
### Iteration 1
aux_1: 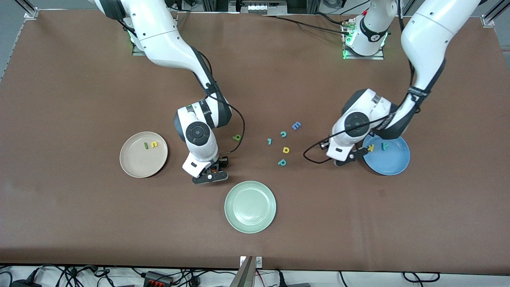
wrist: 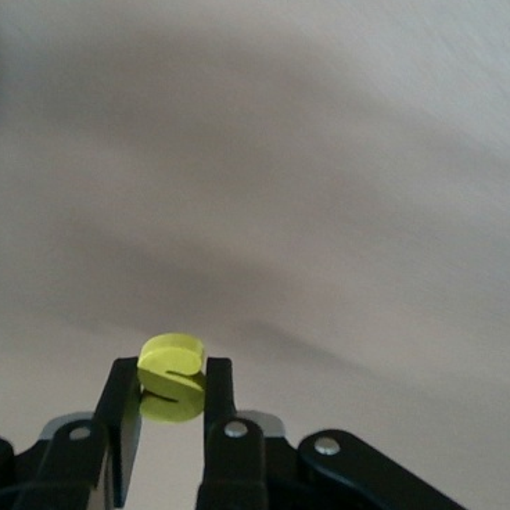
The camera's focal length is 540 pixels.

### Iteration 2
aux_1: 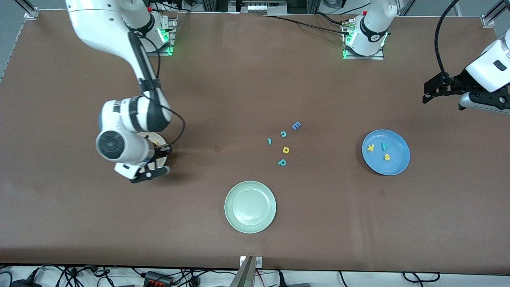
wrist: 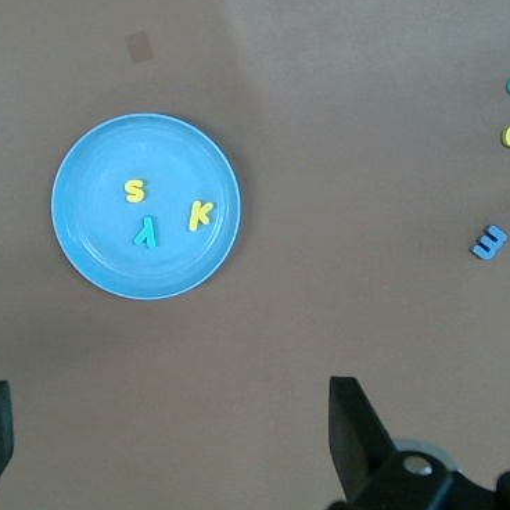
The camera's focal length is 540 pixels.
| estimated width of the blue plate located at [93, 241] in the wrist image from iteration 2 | 198 mm |
